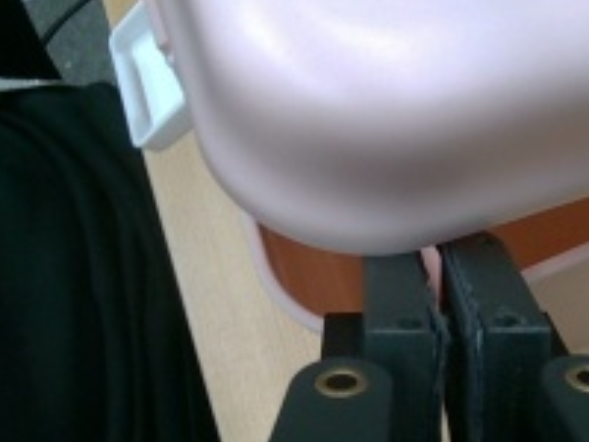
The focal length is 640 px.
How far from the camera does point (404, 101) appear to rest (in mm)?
74

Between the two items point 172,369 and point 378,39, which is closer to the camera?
point 378,39

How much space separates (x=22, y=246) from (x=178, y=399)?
0.086 m

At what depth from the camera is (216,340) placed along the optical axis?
26.4 centimetres

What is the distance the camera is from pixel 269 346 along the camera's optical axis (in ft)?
0.844

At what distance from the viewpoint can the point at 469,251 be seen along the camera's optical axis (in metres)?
0.090

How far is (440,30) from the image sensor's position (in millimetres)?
75

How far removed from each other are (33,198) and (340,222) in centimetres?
22.9

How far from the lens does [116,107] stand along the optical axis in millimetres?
354

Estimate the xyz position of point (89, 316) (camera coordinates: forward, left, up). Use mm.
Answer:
(262, 79, -38)

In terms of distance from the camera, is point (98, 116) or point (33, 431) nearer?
point (33, 431)

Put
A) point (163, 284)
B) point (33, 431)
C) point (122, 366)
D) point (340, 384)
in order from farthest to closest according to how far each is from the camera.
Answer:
point (163, 284) > point (122, 366) > point (33, 431) > point (340, 384)

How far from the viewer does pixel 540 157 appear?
0.082 meters

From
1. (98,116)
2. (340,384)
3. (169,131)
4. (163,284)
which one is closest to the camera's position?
(340,384)

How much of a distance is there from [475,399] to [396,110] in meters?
0.036

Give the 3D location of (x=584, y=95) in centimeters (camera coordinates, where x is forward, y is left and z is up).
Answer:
(7.5, -3.5, 1.5)

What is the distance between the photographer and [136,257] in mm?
288

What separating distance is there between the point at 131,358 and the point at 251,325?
0.159 ft

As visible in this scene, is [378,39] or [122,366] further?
[122,366]

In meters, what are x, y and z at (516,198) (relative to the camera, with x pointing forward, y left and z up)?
(0.088, -0.032, 0.003)

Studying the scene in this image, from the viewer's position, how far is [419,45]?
7.4cm

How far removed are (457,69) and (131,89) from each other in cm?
14.5

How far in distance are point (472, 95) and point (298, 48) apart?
21 mm
